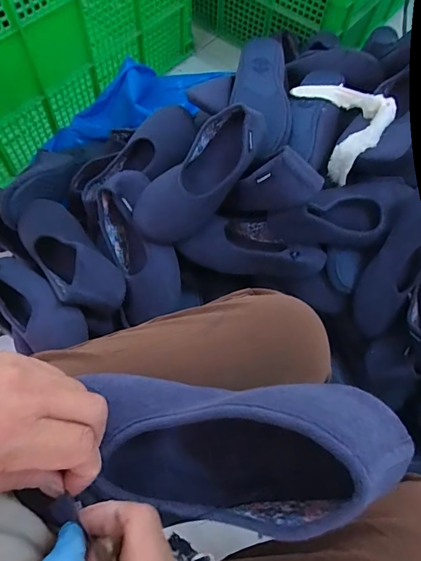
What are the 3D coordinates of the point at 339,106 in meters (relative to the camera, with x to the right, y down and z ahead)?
(0.217, -0.292, 0.682)

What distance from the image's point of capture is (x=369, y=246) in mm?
656

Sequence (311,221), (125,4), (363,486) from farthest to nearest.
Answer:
(125,4) → (311,221) → (363,486)

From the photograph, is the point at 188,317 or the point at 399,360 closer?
the point at 188,317

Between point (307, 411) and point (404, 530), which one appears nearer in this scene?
point (307, 411)

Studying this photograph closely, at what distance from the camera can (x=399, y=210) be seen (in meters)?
0.635

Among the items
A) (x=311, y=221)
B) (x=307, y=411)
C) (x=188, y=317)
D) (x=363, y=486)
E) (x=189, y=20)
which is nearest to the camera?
(x=363, y=486)

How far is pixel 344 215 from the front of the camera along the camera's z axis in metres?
0.649

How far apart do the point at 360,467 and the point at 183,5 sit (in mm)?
1210

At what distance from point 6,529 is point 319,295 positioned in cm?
53.8

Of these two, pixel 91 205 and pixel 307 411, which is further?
pixel 91 205

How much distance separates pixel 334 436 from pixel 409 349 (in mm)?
491

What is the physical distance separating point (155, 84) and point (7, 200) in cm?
52.4

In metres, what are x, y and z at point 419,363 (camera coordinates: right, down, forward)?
(0.316, 0.126, 0.616)

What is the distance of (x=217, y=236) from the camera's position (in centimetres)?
63.0

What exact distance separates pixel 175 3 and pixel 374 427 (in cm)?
116.7

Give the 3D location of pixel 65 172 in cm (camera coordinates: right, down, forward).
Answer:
(-26.7, -19.8, 74.6)

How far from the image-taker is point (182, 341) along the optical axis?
1.051 feet

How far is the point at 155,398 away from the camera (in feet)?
0.881

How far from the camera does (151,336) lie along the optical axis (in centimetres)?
33.1

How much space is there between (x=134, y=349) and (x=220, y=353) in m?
0.068

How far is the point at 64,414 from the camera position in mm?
222

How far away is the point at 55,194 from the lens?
0.721 meters
